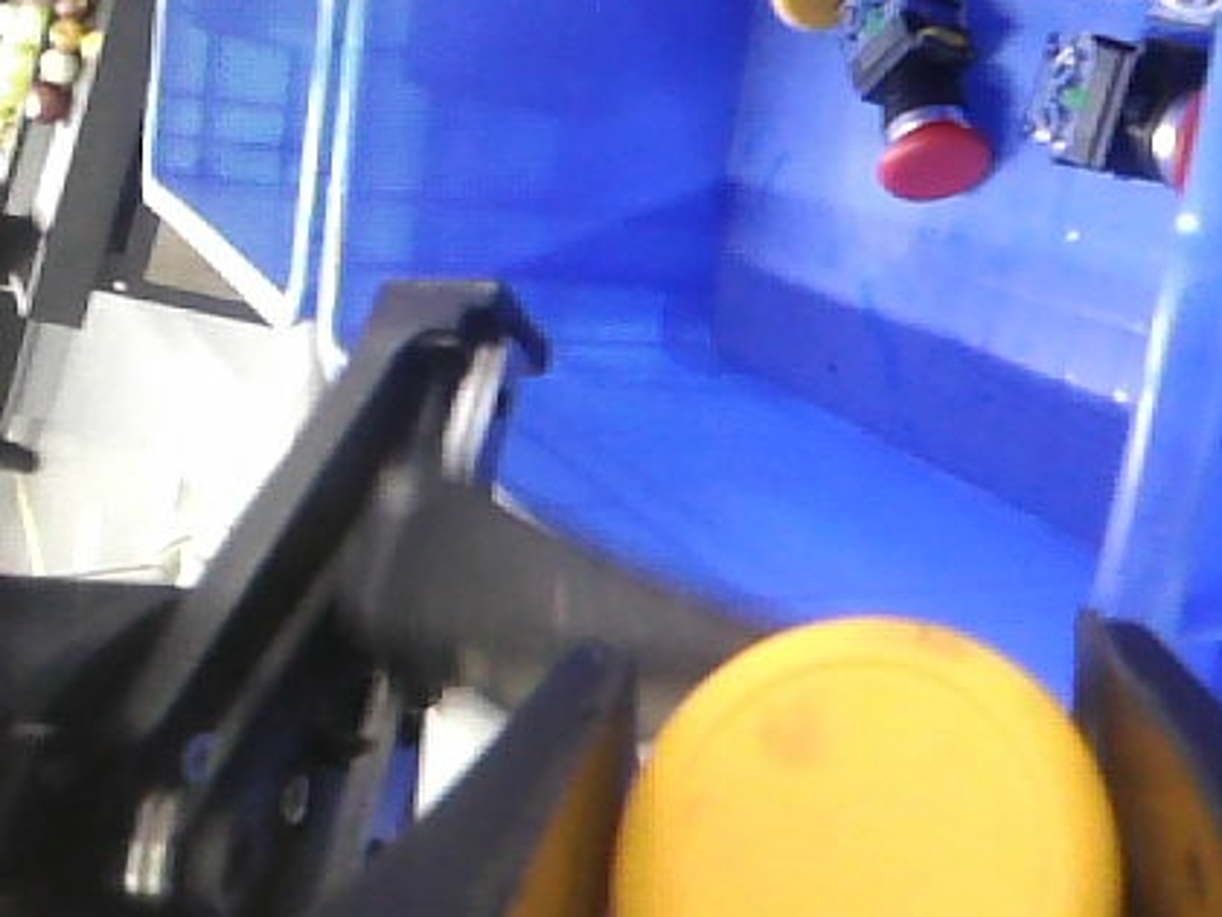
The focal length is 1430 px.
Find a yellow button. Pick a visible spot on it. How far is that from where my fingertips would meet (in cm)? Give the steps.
Where the fingertips would meet: pixel (866, 744), depth ~ 11.7 cm
Yellow button: pixel (868, 886), depth ~ 10.1 cm
Ahead = object depth - fingertip depth = 10.1 - 11.7 = -1.6 cm
Right of the fingertips ~ 0.0 cm
Down from the fingertips ~ 0.6 cm
Total distance = sqrt(ahead**2 + right**2 + down**2) = sqrt((-1.6)**2 + 0.0**2 + 0.6**2) = 1.7 cm
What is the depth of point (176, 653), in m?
0.16
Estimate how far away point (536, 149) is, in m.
0.57
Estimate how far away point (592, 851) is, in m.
0.10
